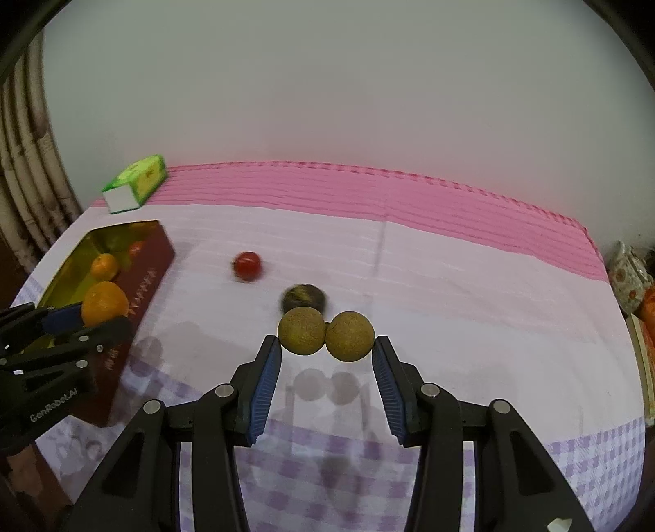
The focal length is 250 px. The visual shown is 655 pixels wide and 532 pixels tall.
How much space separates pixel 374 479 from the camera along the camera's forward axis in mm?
127

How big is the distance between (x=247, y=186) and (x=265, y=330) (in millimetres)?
276

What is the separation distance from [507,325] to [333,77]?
41.3 centimetres

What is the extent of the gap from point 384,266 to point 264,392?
0.20 meters

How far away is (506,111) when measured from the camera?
26.1 centimetres

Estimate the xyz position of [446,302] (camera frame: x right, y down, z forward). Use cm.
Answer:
(11.6, 2.3, 22.4)

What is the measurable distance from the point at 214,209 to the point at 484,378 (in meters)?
0.39

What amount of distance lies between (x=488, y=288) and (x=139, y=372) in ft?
1.19

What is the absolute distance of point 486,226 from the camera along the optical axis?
0.31m

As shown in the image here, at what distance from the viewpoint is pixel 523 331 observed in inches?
7.74

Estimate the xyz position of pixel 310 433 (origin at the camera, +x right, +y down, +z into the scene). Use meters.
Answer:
(-0.011, 0.107, 0.151)

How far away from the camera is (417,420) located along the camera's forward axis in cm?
6.6

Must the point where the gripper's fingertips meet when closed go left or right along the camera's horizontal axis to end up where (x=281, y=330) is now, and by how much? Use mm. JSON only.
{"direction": "left", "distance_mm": 23}

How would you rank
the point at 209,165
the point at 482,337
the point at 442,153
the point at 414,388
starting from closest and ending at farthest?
the point at 414,388 → the point at 482,337 → the point at 442,153 → the point at 209,165

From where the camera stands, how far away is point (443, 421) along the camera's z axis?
0.06 meters

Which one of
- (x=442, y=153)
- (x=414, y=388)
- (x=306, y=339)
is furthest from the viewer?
(x=442, y=153)

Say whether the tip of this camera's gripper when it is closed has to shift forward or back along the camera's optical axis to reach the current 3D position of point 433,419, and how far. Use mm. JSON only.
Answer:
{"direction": "back", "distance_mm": 67}

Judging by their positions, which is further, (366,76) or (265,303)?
(366,76)

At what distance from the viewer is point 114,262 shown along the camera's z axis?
0.25 m

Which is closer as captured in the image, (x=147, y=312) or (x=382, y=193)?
(x=147, y=312)

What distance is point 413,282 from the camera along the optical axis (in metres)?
0.24

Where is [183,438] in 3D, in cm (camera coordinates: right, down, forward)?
(-4.8, 5.3, 6.2)

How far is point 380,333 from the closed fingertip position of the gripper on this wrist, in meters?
0.09

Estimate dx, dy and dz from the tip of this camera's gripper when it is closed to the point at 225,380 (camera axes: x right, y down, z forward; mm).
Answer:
(-81, 44, 47)

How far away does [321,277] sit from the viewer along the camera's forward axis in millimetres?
249

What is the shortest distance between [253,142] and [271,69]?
0.15 metres

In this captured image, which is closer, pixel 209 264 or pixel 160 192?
pixel 209 264
